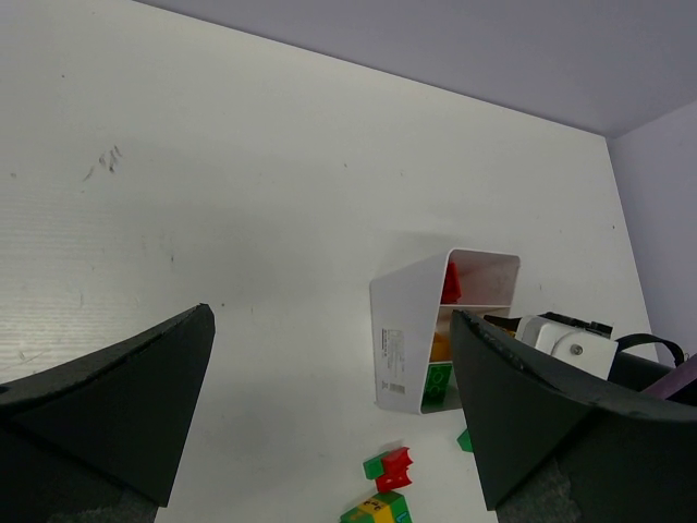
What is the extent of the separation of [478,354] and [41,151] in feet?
1.282

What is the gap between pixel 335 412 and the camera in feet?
1.406

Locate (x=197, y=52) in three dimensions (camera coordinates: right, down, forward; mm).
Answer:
(-155, -220, 439)

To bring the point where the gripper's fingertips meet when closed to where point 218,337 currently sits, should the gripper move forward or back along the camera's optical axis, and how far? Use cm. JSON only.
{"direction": "forward", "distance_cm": 23.9}

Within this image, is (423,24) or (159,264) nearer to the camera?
(159,264)

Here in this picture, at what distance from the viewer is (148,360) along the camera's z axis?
0.102 metres

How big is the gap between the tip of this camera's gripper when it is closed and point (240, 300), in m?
0.274

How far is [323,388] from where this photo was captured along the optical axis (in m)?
0.428

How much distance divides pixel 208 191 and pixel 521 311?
0.442m

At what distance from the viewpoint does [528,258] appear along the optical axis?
629mm

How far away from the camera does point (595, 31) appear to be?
0.535 metres

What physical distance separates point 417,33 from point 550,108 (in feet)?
1.070

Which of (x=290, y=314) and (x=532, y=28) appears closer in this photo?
(x=290, y=314)

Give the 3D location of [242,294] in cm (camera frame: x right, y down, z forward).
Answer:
(-10.0, 2.9, 40.8)

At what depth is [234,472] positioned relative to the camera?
37.0cm

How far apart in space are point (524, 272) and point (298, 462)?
41.1 centimetres

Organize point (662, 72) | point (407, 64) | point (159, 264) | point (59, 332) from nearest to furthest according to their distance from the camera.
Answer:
1. point (59, 332)
2. point (159, 264)
3. point (407, 64)
4. point (662, 72)

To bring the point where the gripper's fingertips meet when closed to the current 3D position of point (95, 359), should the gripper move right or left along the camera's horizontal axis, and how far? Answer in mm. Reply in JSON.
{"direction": "left", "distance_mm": 50}

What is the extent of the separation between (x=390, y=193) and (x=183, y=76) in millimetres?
260

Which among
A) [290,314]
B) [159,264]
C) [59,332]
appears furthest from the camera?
[290,314]

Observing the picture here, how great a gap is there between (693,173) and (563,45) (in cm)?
39.2

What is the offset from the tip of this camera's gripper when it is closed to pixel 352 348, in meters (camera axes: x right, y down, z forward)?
(0.012, 0.071, 0.304)

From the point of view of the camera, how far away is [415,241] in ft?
1.734

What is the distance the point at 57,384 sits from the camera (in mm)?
78

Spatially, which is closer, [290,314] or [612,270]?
[290,314]

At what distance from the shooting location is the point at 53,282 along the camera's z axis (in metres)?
0.336

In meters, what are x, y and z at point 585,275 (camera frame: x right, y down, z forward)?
(0.390, 0.018, 0.692)
